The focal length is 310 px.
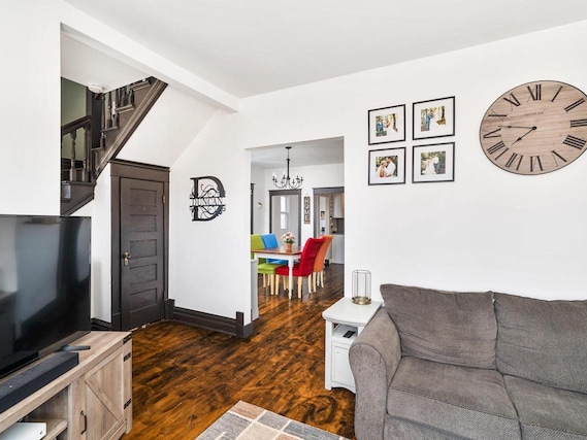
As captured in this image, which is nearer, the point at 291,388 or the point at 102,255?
the point at 291,388

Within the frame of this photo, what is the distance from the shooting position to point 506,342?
1963 mm

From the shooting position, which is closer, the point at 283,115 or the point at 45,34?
the point at 45,34

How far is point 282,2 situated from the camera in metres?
1.89

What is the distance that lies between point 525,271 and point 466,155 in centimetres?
97

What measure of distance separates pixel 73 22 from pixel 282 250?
411 cm

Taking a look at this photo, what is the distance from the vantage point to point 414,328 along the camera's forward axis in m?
2.15

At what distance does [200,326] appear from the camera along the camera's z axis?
372 cm

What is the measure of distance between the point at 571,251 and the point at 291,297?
3.69m

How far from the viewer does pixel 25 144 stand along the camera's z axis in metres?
1.68

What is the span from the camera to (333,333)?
248cm

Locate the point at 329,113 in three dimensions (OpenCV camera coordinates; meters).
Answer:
(0.35, -1.04, 2.99)

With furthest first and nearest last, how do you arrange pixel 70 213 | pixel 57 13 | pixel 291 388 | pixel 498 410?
pixel 70 213 → pixel 291 388 → pixel 57 13 → pixel 498 410

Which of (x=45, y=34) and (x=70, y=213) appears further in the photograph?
(x=70, y=213)

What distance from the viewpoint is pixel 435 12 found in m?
2.01

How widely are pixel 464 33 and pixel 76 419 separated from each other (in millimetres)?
3360

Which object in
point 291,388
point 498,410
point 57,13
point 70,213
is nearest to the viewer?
point 498,410

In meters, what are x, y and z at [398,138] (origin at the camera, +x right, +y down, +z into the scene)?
(0.91, -0.71, 2.67)

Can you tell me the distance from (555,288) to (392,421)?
1.52m

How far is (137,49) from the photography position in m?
2.38

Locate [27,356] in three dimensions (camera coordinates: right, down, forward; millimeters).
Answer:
(-1251, 640, 1414)

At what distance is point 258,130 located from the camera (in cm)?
337

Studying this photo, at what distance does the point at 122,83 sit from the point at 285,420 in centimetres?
349
